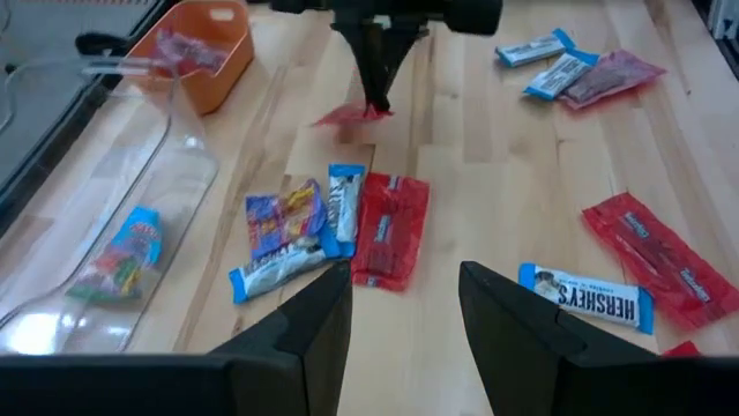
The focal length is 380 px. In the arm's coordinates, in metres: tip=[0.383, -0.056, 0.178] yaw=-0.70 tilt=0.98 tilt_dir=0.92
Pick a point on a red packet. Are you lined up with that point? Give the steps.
Red packet: pixel (696, 298)
Spot straight below the gripper: (409, 395)
Error right in the image ≈ 0.207 m
Error up in the image ≈ 0.057 m
Image right, in the arm's axes = (cos(yaw), sin(yaw)) = (cos(-0.70), sin(-0.70)) = (0.765, -0.644)
Image up, in the arm's axes = (-sin(yaw), cos(yaw)) = (0.644, 0.765)
Move = error right × image right + error up × image up = 0.207 × (0.765, -0.644) + 0.057 × (0.644, 0.765) = (0.195, -0.090) m
Target = tip + move = (0.383, -0.056) + (0.195, -0.090) = (0.578, -0.146) m
Distance to move = √(0.195² + (-0.090)²) = 0.215 m
Lined up (within 0.02 m)? 0.215 ≥ 0.02, so no
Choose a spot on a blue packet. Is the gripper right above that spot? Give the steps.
Blue packet: pixel (617, 302)
Spot straight below the gripper: (409, 395)
Error right in the image ≈ 0.152 m
Error up in the image ≈ 0.056 m
Image right, in the arm's axes = (cos(yaw), sin(yaw)) = (cos(-0.70), sin(-0.70)) = (0.765, -0.644)
Image up, in the arm's axes = (-sin(yaw), cos(yaw)) = (0.644, 0.765)
Move = error right × image right + error up × image up = 0.152 × (0.765, -0.644) + 0.056 × (0.644, 0.765) = (0.152, -0.055) m
Target = tip + move = (0.383, -0.056) + (0.152, -0.055) = (0.535, -0.111) m
Distance to move = √(0.152² + (-0.055)²) = 0.162 m
Lined up (within 0.02 m)? 0.162 ≥ 0.02, so no
